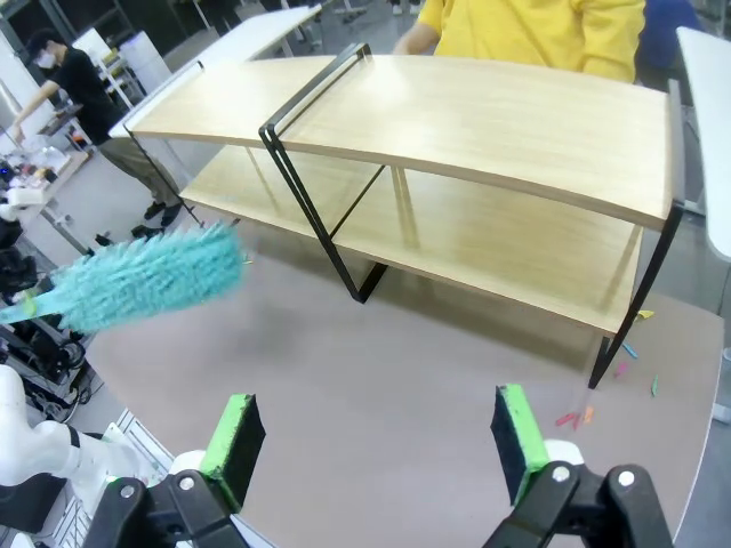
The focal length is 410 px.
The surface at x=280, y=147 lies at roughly 44.0 centimeters from the camera.
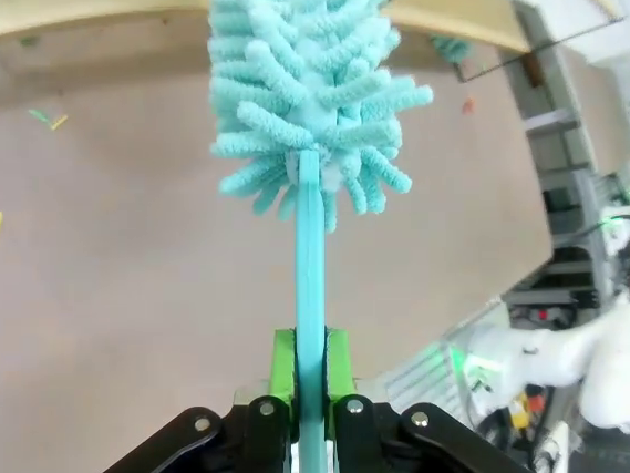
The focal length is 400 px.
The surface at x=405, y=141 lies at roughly 59.7 centimeters from the camera.
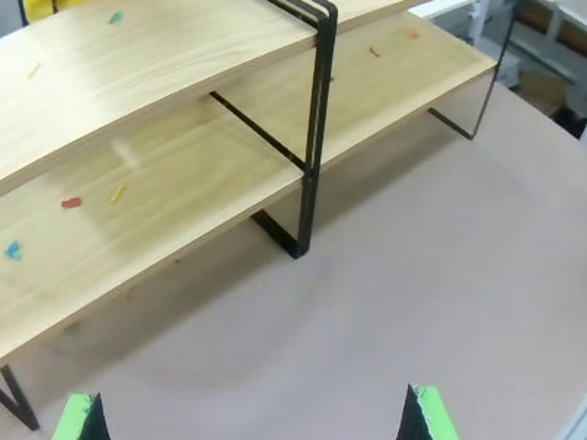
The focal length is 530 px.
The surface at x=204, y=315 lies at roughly 64.1 centimeters from the camera.
